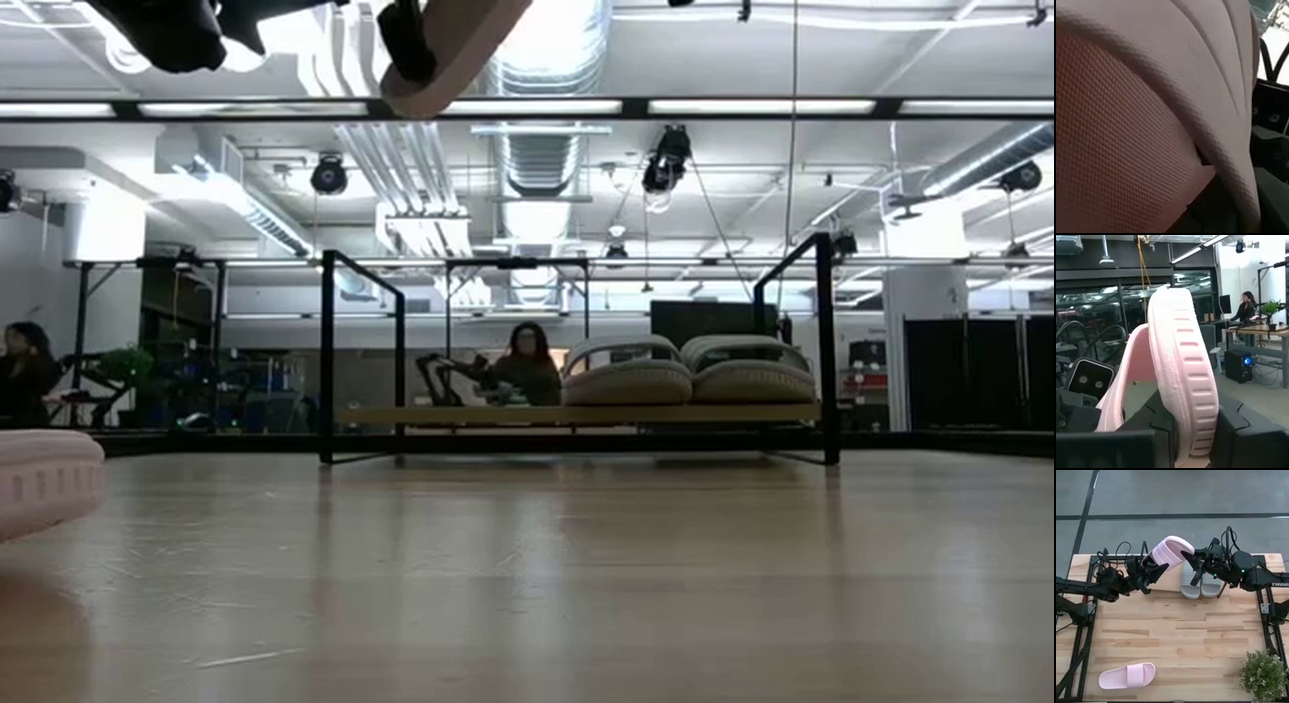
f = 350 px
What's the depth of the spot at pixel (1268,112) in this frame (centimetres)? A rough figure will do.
Around 26 cm.

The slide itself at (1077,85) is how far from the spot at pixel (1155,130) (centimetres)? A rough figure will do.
Around 3 cm, point to point.

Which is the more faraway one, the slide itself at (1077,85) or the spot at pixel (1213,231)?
It's the slide itself at (1077,85).

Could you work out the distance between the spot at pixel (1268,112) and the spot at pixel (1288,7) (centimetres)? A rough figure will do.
My estimate is 327 cm.

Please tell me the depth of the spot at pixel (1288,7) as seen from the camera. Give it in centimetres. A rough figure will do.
It's roughly 320 cm from the lens.

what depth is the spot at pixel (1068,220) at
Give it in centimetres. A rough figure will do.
12 cm.

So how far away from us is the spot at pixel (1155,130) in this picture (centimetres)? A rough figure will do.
About 12 cm.

